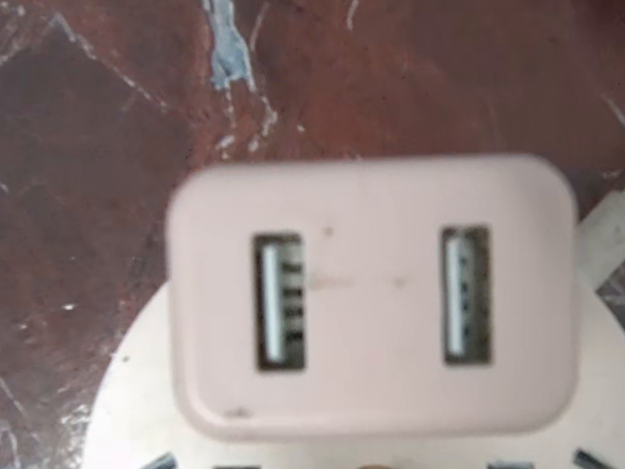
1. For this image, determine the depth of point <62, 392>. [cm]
14.3 cm
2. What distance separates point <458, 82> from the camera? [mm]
142 mm
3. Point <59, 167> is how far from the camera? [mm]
150 mm
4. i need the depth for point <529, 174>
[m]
0.061 m
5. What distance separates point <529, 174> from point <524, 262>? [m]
0.008 m
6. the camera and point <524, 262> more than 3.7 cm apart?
Yes
